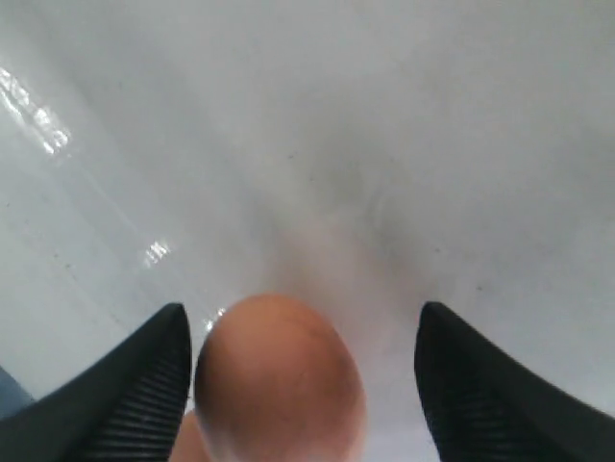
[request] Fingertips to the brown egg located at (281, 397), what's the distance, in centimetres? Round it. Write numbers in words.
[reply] Two centimetres
